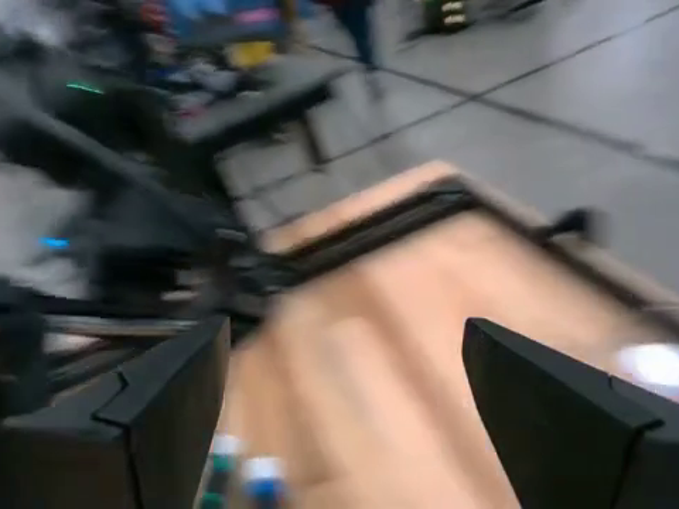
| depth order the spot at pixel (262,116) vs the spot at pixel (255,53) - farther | the spot at pixel (255,53) |
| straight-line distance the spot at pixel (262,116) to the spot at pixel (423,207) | 17 inches |
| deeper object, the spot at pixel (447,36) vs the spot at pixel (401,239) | the spot at pixel (447,36) |
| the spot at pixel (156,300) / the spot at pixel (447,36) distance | 188 inches |
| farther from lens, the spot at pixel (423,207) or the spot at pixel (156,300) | the spot at pixel (423,207) |
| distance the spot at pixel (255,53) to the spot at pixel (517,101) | 90 inches |
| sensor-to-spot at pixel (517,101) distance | 116 inches |
